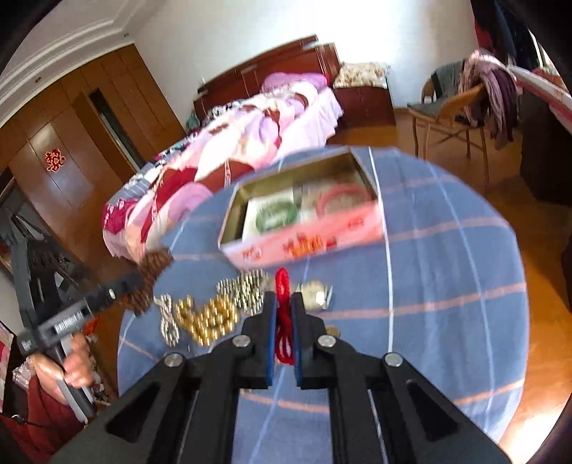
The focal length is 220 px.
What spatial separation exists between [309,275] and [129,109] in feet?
11.78

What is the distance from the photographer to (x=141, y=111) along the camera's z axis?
236.9cm

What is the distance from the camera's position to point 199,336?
227 millimetres

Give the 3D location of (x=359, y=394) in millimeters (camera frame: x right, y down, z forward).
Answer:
(24, 46, 52)

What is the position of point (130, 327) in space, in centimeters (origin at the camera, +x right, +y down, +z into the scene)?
(-24.5, 13.7, 28.0)

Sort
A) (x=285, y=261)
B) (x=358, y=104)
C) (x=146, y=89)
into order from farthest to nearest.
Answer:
(x=146, y=89) > (x=358, y=104) > (x=285, y=261)

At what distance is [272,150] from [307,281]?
0.81 meters

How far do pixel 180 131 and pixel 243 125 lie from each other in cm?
292.1

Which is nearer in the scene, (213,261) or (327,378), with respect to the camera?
(327,378)

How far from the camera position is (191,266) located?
33.5cm

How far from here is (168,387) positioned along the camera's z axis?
52mm

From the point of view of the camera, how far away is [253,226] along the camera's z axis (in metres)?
0.33

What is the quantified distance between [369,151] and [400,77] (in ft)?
6.97

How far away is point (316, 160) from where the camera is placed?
321 mm

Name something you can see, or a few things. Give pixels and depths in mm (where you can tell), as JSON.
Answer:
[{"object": "silver bead chain", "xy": [247, 289]}, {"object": "red cord", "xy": [282, 286]}, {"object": "open pink tin", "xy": [304, 243], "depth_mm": 244}]

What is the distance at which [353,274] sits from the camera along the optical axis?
0.22 meters

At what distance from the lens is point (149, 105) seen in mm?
2471

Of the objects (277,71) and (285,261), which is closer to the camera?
(285,261)
